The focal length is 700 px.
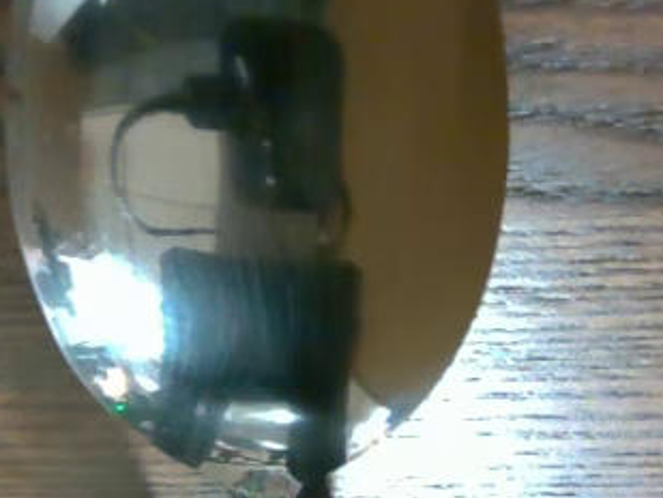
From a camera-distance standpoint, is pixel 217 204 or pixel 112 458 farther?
pixel 112 458

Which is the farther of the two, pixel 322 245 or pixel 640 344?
pixel 640 344

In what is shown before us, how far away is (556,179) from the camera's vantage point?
7.4cm

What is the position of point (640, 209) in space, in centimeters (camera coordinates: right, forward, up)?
(3.1, 7.7, 0.4)

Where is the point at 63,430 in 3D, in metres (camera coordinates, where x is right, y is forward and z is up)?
(-0.033, 0.081, -0.022)

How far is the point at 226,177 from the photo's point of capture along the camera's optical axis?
0.061 metres

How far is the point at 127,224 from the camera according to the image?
6.1cm

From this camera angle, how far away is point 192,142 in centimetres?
6.0

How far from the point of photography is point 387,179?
0.209 feet

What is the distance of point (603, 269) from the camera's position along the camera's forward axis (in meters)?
0.080

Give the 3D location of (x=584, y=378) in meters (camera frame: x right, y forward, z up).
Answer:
(0.029, 0.086, -0.015)

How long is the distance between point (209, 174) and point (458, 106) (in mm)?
23

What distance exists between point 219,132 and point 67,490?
0.179ft

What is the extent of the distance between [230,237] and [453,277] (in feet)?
0.071

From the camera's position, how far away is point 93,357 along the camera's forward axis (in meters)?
0.065

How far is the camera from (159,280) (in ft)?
0.207

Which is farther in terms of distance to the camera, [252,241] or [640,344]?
[640,344]

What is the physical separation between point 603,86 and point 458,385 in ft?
0.117

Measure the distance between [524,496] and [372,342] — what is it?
4.2cm

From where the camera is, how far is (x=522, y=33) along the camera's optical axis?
0.220 ft
